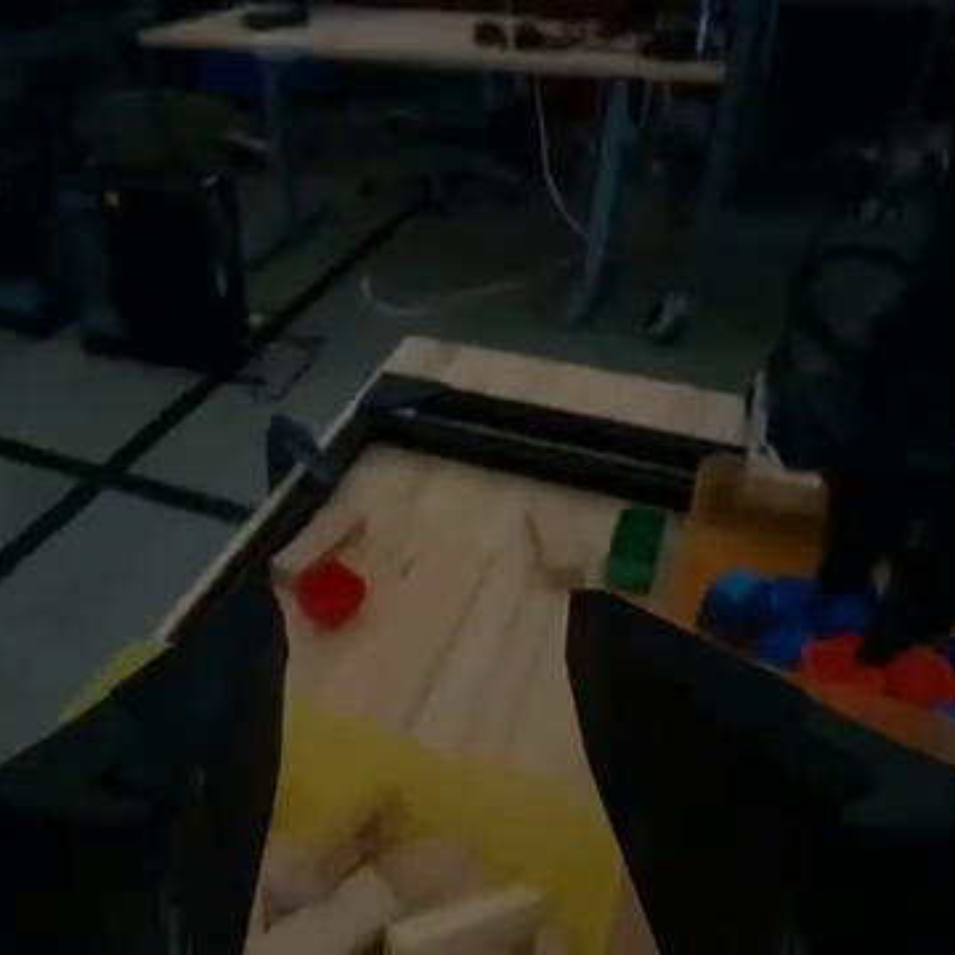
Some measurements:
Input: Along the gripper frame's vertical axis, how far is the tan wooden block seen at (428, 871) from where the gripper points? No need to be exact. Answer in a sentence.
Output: The up/down move of the end effector in its own frame that lines it up with the tan wooden block seen at (428, 871) is 0.24 m down.
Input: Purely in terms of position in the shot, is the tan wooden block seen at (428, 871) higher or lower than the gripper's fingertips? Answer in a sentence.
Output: In the shot, the tan wooden block seen at (428, 871) appears lower than the gripper's fingertips.
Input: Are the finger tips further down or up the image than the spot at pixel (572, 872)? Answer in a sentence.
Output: In the image, the finger tips appear further up.
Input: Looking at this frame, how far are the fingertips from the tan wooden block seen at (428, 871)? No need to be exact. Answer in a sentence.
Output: Measured from the fingertips, the tan wooden block seen at (428, 871) is 0.32 m away.
